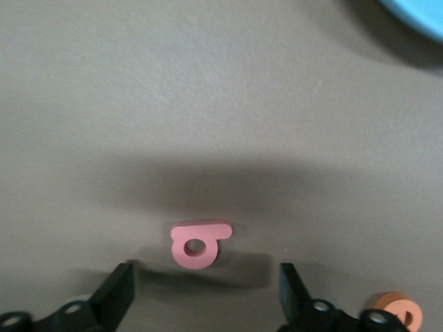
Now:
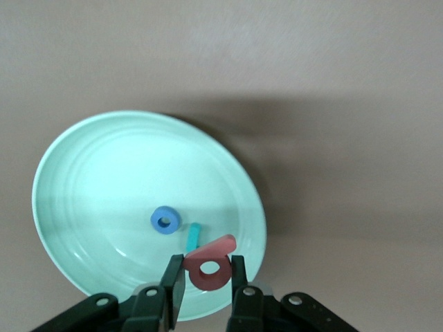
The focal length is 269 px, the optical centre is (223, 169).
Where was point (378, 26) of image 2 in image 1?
out of view
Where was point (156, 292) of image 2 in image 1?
on the gripper
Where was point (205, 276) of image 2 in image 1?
moved
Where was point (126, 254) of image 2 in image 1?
out of view
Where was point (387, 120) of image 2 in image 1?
out of view
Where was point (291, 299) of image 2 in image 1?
on the gripper
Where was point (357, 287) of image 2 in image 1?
out of view
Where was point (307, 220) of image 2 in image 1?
out of view
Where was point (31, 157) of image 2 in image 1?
out of view
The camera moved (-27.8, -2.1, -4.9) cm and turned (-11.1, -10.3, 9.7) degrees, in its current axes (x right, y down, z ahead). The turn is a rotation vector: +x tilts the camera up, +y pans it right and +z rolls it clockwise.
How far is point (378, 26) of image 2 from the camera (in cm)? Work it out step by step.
Same point in image 1: out of view, so can't triangulate
Estimated depth ≈ 18.0 cm
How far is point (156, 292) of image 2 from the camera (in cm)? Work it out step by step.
Same point in image 1: it moves with the camera, so can't triangulate
Estimated depth ≈ 11.7 cm
